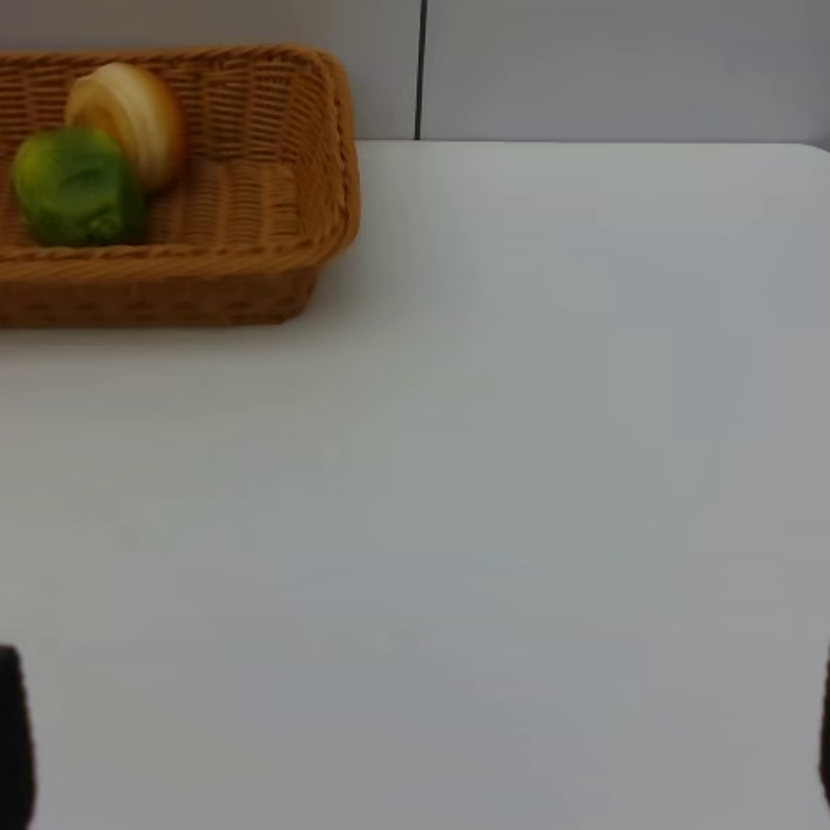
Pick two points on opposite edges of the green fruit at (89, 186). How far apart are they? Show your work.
Actual size ≈ 6.0 cm
Edges: (15, 191), (138, 183)
Size in pixels = √((138 - 15)² + (191 - 183)²) = 123 px
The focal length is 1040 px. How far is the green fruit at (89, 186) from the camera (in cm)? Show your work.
Distance from the camera = focal length · actual size / size in pixels = 1040 · 6.0 / 123 = 50.7 cm
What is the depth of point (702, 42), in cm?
62.9
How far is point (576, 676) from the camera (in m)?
0.416
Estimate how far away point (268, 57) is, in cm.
62.0
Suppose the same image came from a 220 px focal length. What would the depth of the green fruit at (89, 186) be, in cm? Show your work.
Distance from the camera = focal length · actual size / size in pixels = 220 · 6.0 / 123 = 10.7 cm
